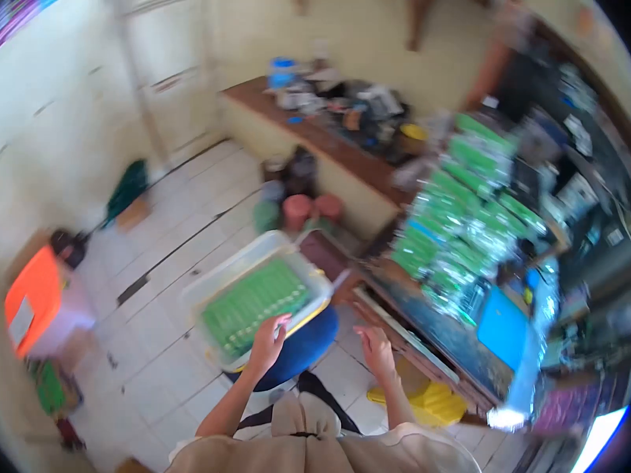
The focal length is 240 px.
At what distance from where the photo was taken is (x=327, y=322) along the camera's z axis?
76.0 centimetres

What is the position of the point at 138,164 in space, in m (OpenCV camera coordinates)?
(-1.158, -0.468, 1.228)

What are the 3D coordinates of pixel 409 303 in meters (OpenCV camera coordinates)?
(0.235, 0.168, 0.555)

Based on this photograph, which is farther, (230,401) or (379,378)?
(379,378)

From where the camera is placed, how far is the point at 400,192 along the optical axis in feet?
2.431

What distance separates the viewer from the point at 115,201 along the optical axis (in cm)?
114.3

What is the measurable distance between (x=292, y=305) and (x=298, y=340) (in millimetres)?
119

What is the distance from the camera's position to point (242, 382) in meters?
0.388

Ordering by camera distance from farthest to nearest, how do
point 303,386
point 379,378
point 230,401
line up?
point 303,386 > point 379,378 > point 230,401

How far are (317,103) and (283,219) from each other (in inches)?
28.17

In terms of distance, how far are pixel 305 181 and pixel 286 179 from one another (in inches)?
4.81

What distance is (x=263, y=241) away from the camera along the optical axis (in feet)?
2.250

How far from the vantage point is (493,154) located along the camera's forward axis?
0.930 ft

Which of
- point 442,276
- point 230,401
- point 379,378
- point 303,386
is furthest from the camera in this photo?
point 303,386

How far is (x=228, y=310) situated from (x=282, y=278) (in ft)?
0.653

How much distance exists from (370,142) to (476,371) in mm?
805

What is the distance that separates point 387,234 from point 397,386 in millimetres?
407

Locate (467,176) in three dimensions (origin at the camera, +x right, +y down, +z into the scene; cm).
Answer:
(27.1, -10.2, 35.8)

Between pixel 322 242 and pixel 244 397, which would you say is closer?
pixel 244 397

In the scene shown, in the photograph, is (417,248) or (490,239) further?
(417,248)

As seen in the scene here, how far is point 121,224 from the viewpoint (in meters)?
1.187

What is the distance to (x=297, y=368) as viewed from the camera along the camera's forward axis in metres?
0.731

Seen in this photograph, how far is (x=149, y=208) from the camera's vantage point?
1.337 m
